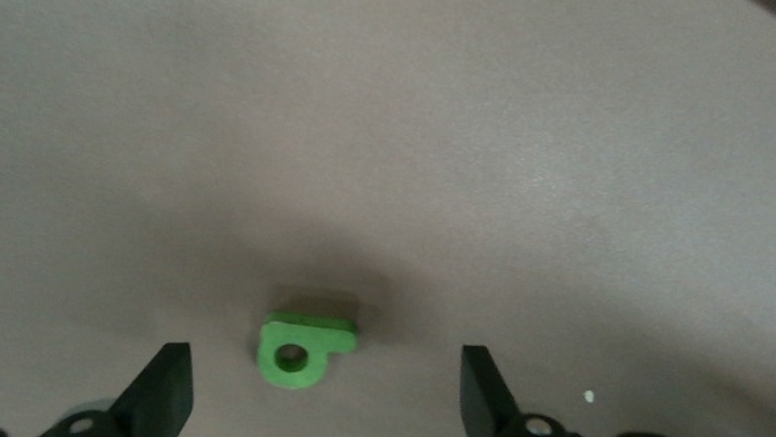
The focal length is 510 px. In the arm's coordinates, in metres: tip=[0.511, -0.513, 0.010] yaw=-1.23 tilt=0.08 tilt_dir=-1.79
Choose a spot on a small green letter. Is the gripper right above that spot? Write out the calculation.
Small green letter: at (301, 345)
Going straight down, the gripper lands at: (325, 369)
Error right in the image ≈ -0.008 m
Error up in the image ≈ 0.008 m
Image right, in the arm's axes = (cos(yaw), sin(yaw)) = (cos(-1.23), sin(-1.23)) = (0.334, -0.942)
Image up, in the arm's axes = (-sin(yaw), cos(yaw)) = (0.942, 0.334)
Move = error right · image right + error up · image up = -0.008 · (0.334, -0.942) + 0.008 · (0.942, 0.334) = (0.005, 0.010) m
Target = tip + move = (0.511, -0.513) + (0.005, 0.010) = (0.516, -0.503) m
Distance to move = √(0.005² + 0.010²) = 0.011 m
Lined up (within 0.02 m)? 0.011 < 0.02, so yes
